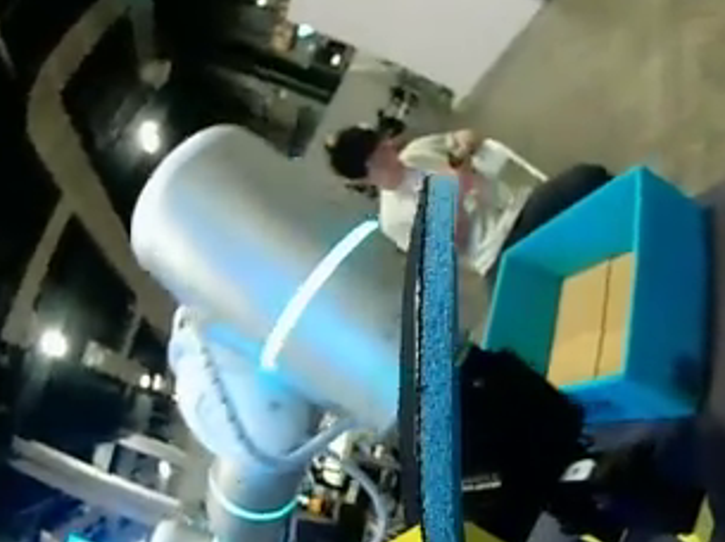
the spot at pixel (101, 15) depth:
192.4 in
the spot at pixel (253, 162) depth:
10.0 in
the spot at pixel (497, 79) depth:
210.2 in
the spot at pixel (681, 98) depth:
75.8 in
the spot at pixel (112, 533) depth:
220.2 in
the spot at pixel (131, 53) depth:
232.2 in
